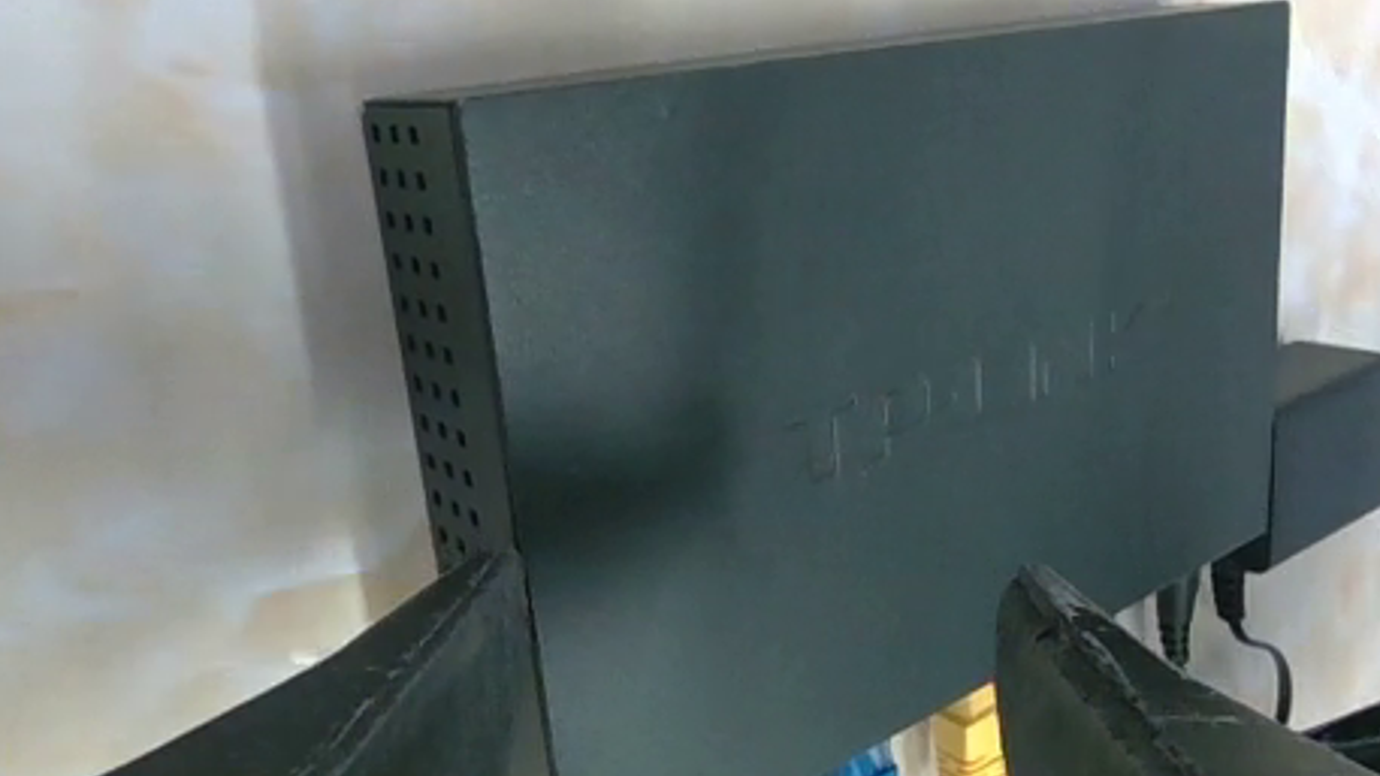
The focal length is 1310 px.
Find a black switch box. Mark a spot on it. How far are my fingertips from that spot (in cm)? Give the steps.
Where the fingertips would meet: pixel (752, 599), depth ≈ 14.9 cm
Black switch box: pixel (831, 300), depth ≈ 16.8 cm
Forward = object depth - fingertip depth = 16.8 - 14.9 = 1.9 cm
Right of the fingertips ≈ 1.0 cm
Down from the fingertips ≈ -3.6 cm
Distance = √(forward² + right² + down²) = √(1.9² + 1.0² + (-3.6)²) = 4.2 cm
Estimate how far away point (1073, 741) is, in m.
0.110
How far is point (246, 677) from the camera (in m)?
0.157
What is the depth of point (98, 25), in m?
0.133
